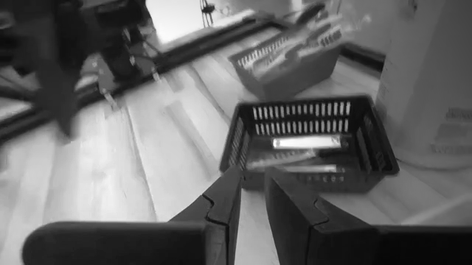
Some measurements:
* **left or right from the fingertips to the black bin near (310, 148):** right
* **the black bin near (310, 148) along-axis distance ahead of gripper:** 6 in
